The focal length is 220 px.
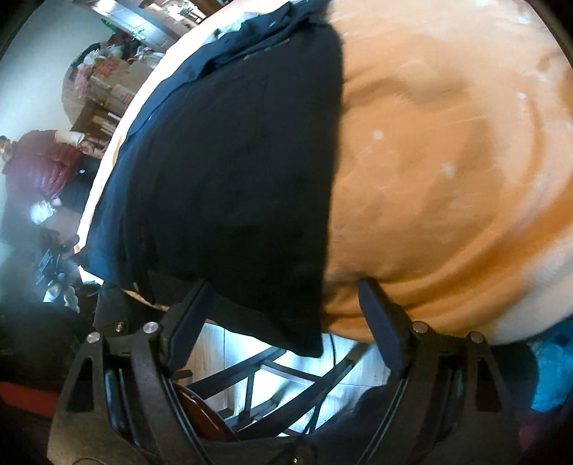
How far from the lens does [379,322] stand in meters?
0.082

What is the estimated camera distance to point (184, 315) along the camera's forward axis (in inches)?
3.27

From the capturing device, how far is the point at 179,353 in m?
0.070

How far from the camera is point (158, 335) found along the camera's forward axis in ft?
0.223

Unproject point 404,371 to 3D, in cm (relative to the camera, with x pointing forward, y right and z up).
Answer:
(5.6, 4.1, -4.8)

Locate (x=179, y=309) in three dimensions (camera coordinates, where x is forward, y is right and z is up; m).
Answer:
(0.086, -0.046, -0.034)

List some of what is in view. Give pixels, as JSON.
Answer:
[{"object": "orange bedsheet", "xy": [448, 179]}, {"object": "red jacket", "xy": [39, 168]}]

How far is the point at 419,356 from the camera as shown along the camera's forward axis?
55 mm

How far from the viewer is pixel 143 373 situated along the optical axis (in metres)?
0.048

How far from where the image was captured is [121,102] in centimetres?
122.6

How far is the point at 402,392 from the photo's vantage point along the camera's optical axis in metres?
0.044
